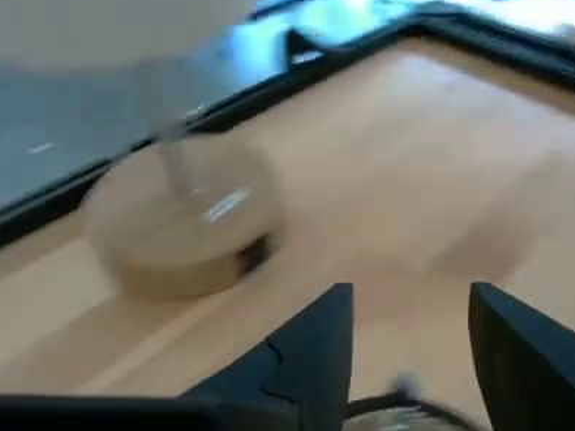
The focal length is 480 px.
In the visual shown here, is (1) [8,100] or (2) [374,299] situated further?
(1) [8,100]

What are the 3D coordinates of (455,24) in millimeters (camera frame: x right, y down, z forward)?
(217, -247, 590)

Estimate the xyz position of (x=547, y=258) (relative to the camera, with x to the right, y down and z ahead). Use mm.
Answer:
(192, 32, 326)

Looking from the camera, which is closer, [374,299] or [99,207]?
[374,299]

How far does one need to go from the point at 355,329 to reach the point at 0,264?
26.4 centimetres

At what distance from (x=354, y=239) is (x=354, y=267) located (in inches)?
1.07

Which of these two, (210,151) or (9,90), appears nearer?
(210,151)

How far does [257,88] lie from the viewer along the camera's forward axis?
0.490 metres

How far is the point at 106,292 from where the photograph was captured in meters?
0.348

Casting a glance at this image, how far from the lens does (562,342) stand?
6.8 cm

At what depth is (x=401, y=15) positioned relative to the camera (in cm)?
61.4

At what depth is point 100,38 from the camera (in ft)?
0.665

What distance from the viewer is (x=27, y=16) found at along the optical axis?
199mm

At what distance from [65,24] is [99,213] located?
17.7cm

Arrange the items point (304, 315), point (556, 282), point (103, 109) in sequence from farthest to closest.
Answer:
point (103, 109)
point (556, 282)
point (304, 315)

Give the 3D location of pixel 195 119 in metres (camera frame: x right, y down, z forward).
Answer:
(-0.083, -0.089, 0.461)

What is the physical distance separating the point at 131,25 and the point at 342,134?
0.283 metres

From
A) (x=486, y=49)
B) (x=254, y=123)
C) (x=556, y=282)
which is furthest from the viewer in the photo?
(x=486, y=49)

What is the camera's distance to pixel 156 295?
33.5cm

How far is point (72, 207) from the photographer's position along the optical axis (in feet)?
1.350

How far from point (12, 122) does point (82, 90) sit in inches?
14.54

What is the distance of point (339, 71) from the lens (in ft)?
1.805

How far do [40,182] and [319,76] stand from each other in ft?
0.972
